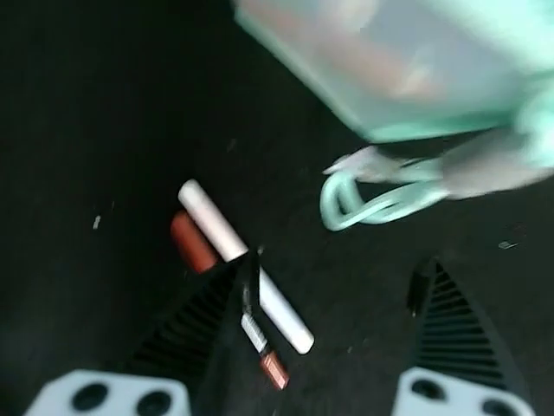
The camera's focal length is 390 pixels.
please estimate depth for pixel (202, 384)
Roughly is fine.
Somewhere near 8 cm.
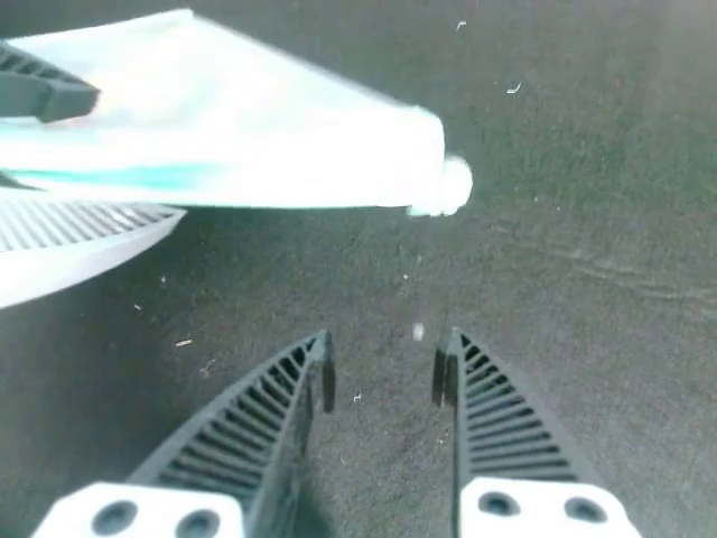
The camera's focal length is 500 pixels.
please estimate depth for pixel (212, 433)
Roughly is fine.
Somewhere near 9 cm.
